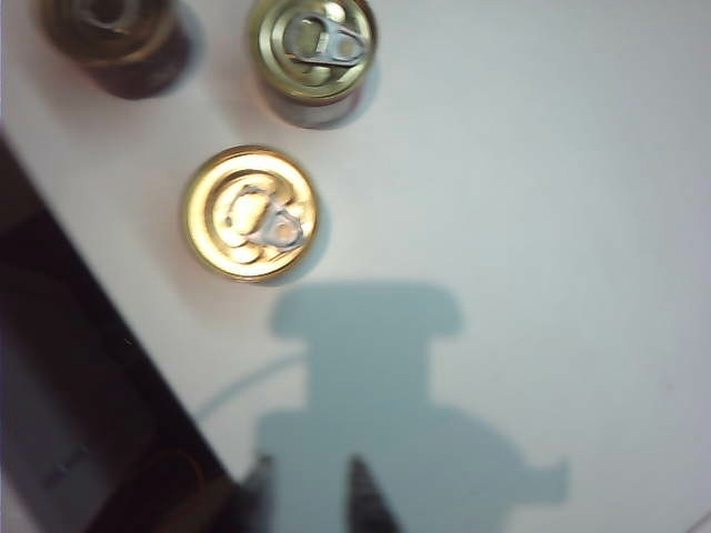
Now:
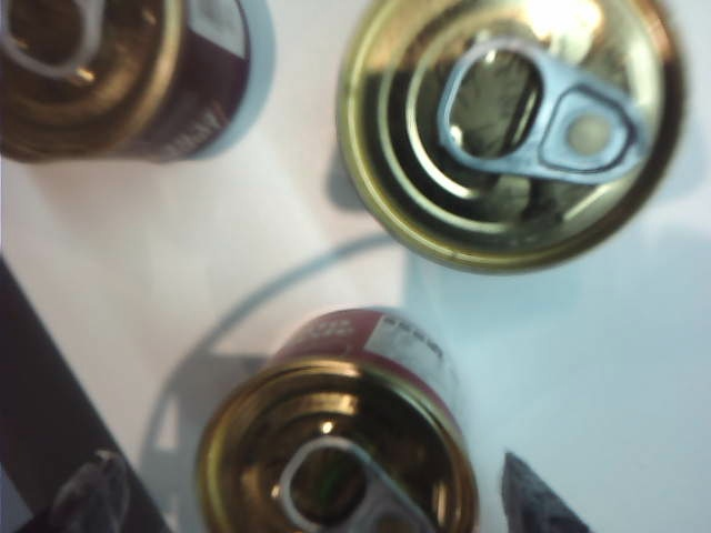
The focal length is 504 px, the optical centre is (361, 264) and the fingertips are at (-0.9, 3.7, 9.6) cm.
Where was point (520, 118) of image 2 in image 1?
[320, 42]
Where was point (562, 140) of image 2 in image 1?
[337, 49]
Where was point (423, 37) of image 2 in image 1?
[281, 12]
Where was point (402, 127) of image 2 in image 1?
[277, 47]
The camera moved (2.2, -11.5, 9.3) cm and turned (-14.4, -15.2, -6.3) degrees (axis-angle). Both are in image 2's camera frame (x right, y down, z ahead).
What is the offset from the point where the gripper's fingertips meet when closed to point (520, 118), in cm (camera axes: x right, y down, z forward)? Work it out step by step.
Match in image 1: (320, 42)
Lens distortion: small
Corrected for the turn = (320, 42) rotated by (14.4, 15.2, 6.3) degrees = (497, -136)
Parallax in y = -136 - 118 = -254 px
Pixels from centre = -136 - 264 = -400 px
Depth = (focal length · move down - pixels from centre · move ahead) / parallax = (504 · (-11.5) - (-400) · 9.3) / (-254) = (-5796 - (-3720)) / (-254) = -2076 / (-254) = 8.2 cm
Right of the camera = (x - centre x) · depth / focal length = (520 - 361) · 8.2 / 504 = 2.6 cm
Down from the camera = (y - centre y) · depth / focal length = (118 - 264) · 8.2 / 504 = -2.4 cm
Offset = (right, down, depth) - fingertips = (2.6, -2.4, 8.2) - (-0.9, 3.7, 9.6) = (3.5, -6.1, -1.4) cm
Would closing now pinch that exact spot? no
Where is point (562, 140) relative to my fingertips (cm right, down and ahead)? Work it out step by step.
Match in image 1: (337, 49)
Lens distortion: small
Corrected for the turn = (337, 49) rotated by (14.4, 15.2, 6.3) degrees = (517, -127)
Parallax in y = -127 - 140 = -267 px
Pixels from centre = -127 - 264 = -391 px
Depth = (focal length · move down - pixels from centre · move ahead) / parallax = (504 · (-11.5) - (-391) · 9.3) / (-267) = (-5796 - (-3636.3)) / (-267) = -2159.7 / (-267) = 8.1 cm
Right of the camera = (x - centre x) · depth / focal length = (562 - 361) · 8.1 / 504 = 3.2 cm
Down from the camera = (y - centre y) · depth / focal length = (140 - 264) · 8.1 / 504 = -2.0 cm
Offset = (right, down, depth) - fingertips = (3.2, -2.0, 8.1) - (-0.9, 3.7, 9.6) = (4.1, -5.7, -1.5) cm
Would closing now pinch that exact spot? no
